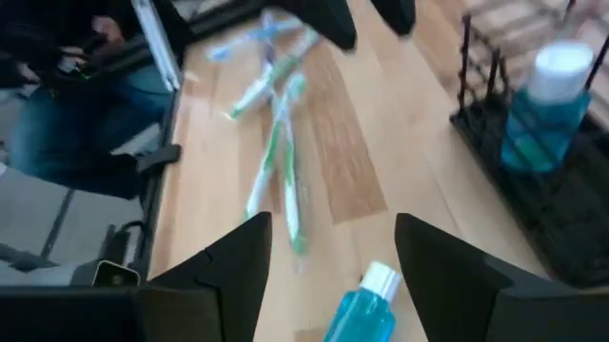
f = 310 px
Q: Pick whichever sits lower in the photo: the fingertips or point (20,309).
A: Point (20,309) is lower in the photo.
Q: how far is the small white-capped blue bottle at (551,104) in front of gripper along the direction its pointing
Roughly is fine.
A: 7 centimeters in the pointing direction.
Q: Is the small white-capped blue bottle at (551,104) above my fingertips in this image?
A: Yes.
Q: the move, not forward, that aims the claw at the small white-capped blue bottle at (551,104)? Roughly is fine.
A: It needs 12 centimeters to the right and 3 centimeters up.
